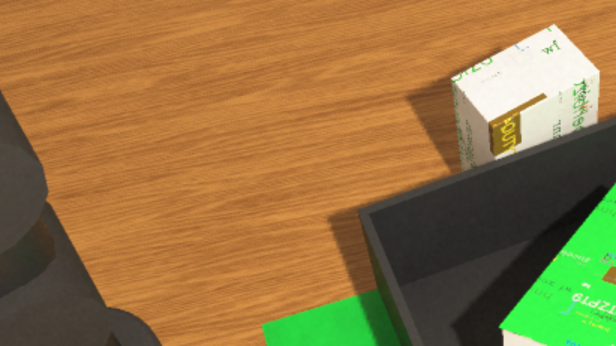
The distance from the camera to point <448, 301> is 35.6 inches.
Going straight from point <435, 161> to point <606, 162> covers 6.8 inches.
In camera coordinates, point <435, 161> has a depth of 39.1 inches.
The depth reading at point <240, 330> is 36.5 inches.
